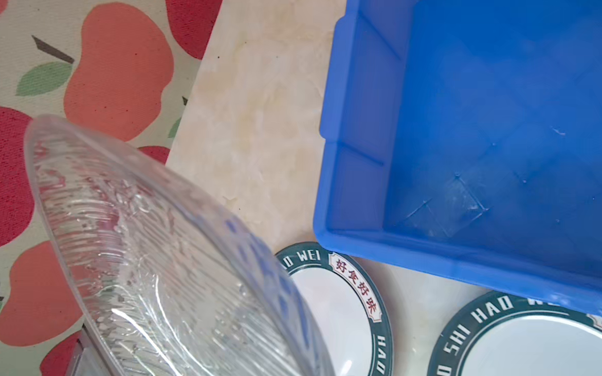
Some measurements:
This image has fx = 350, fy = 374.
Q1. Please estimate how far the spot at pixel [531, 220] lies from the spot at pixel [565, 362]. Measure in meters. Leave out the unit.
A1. 0.099

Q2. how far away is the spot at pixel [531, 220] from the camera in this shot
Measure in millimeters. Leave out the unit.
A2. 247

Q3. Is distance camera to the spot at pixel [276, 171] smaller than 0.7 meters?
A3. Yep.

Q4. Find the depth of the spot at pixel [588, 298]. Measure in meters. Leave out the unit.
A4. 0.154

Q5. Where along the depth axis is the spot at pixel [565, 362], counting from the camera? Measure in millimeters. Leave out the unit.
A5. 228

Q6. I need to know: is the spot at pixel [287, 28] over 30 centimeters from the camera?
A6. Yep.

